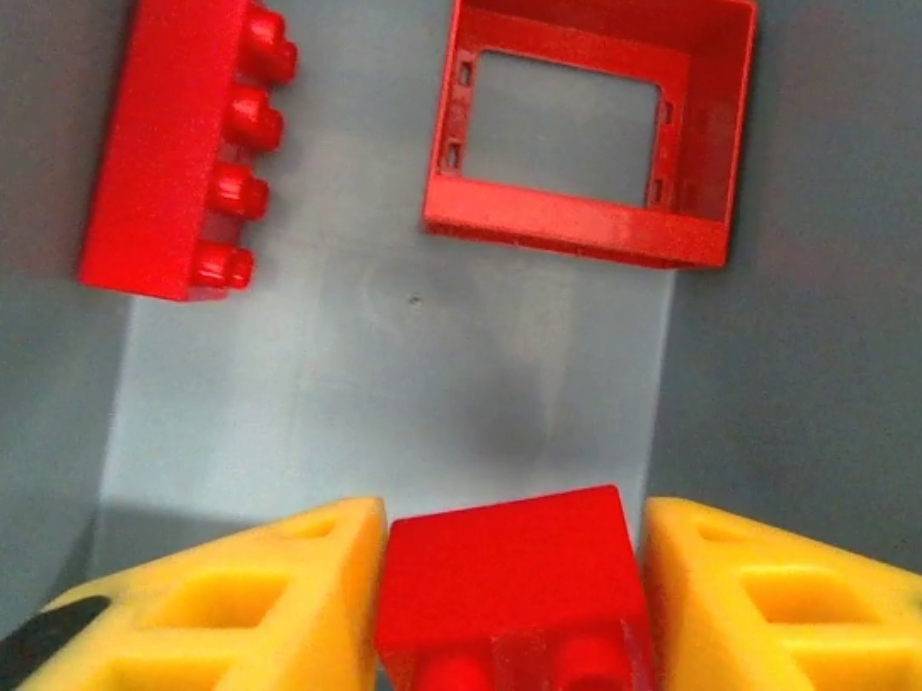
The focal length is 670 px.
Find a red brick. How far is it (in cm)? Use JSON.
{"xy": [506, 589], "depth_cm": 7.3}
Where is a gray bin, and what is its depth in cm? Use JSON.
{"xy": [871, 215], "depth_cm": 10.4}
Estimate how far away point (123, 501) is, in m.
0.150
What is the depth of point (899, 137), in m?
0.100
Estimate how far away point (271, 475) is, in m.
0.156
